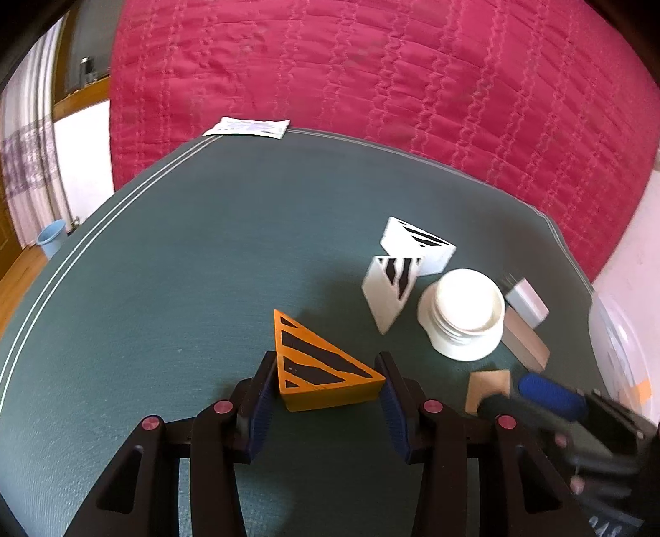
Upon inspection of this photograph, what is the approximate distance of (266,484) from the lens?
83mm

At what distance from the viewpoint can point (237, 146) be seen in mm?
356

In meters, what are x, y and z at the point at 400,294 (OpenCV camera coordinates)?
(0.040, 0.014, 0.142)

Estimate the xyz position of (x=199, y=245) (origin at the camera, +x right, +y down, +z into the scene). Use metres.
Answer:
(-0.104, -0.020, 0.187)

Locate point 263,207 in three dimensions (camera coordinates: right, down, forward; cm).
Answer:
(-6.3, -5.9, 23.8)

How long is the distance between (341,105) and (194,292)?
1.554ft

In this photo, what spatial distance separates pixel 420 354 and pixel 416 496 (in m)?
0.089

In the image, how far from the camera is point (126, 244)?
173mm

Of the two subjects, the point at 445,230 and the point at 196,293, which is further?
the point at 445,230

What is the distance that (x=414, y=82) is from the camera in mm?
401

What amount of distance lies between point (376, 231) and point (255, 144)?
267mm

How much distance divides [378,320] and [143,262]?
182mm

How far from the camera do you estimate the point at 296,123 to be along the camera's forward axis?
48.2cm

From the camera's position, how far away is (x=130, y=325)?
0.411 feet

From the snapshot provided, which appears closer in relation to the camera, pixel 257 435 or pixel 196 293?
pixel 257 435

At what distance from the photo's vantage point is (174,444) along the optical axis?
2.24 inches

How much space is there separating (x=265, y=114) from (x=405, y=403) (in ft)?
1.871

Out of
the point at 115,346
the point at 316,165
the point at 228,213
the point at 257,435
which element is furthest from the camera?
the point at 316,165

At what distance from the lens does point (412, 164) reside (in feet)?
1.411

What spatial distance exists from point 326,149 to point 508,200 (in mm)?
395

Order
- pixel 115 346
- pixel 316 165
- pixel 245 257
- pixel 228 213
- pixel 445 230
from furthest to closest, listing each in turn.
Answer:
pixel 316 165
pixel 445 230
pixel 228 213
pixel 245 257
pixel 115 346

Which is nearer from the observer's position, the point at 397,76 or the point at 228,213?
the point at 228,213

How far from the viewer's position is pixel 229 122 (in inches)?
17.15
